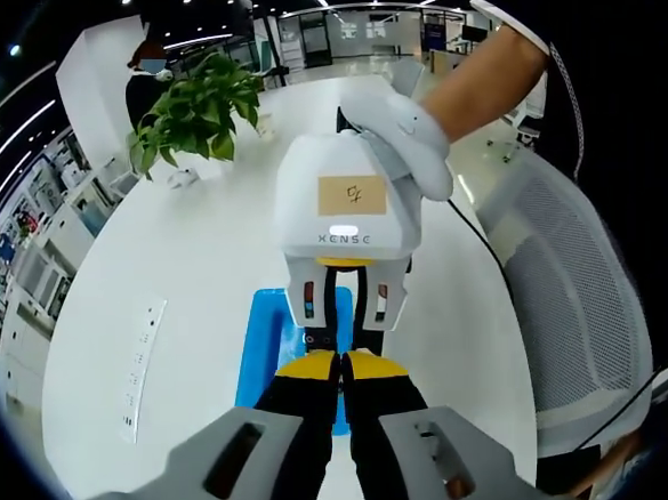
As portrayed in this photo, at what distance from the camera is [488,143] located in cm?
193.8

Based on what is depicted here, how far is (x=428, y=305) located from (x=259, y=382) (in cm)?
23.7

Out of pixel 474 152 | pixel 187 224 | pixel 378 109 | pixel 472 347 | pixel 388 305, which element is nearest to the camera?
pixel 378 109

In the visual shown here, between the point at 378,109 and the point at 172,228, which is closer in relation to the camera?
the point at 378,109

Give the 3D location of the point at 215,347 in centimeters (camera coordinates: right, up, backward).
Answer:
(-17.2, -14.2, -29.9)

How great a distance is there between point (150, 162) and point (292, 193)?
0.561 metres

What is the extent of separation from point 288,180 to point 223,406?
30.3cm

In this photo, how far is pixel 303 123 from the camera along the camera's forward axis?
2.550 feet

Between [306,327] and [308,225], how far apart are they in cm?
10.3

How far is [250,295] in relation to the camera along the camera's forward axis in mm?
350

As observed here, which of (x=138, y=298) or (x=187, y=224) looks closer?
(x=138, y=298)

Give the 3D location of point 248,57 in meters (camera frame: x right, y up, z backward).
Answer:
(-2.244, 4.905, -4.438)

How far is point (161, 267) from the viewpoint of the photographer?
1.369 feet

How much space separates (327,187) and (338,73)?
16.980ft

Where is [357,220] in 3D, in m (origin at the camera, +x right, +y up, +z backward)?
(0.009, 0.010, -0.085)

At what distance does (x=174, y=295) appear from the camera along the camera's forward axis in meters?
0.368

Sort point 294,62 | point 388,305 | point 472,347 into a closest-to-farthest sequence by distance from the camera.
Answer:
1. point 388,305
2. point 472,347
3. point 294,62

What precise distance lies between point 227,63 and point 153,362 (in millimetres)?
666

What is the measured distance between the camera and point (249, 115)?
1.687 feet

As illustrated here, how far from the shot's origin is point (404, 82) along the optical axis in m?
0.905

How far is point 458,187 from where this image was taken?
0.441 m

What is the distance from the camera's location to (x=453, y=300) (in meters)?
0.296

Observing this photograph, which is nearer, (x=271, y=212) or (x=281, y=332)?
(x=281, y=332)
